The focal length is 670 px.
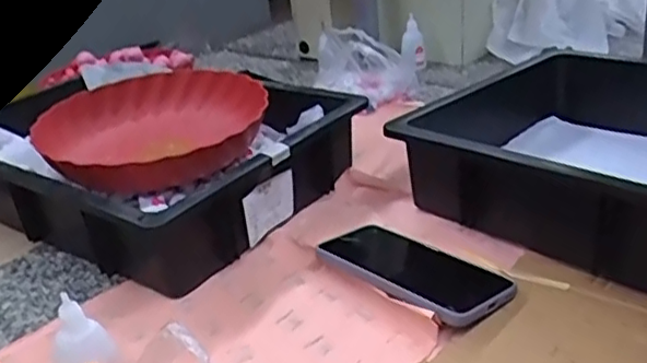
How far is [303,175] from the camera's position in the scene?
681mm

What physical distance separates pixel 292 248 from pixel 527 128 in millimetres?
359

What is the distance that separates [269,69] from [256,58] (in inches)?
3.84

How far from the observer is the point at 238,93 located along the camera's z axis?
0.81 meters

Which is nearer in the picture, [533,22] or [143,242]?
[143,242]

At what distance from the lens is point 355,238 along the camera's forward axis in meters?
0.63

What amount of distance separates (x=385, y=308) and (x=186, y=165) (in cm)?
23.9

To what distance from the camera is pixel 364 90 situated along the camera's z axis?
967mm

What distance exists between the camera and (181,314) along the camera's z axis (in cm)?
56.4

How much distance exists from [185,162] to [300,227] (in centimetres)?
12.7

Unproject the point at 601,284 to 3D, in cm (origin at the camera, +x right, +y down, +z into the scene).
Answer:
(22.2, 8.2, 53.3)

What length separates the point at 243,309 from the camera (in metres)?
0.57

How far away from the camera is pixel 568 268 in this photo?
556mm

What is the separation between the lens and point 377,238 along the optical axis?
0.62 m

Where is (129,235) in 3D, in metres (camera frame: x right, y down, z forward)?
(-0.163, 0.045, 0.562)

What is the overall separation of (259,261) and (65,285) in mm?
185

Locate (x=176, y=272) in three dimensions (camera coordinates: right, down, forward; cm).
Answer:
(-12.6, 7.8, 57.2)

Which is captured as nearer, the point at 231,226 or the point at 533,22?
the point at 231,226

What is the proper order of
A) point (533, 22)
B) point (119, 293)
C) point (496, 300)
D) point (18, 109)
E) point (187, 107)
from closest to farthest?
point (496, 300), point (119, 293), point (187, 107), point (18, 109), point (533, 22)

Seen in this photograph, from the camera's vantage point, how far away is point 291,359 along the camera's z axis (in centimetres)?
50.0

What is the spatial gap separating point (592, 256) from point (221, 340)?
0.30 m

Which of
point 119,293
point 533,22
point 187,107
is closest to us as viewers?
point 119,293

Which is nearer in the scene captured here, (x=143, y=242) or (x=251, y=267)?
(x=143, y=242)
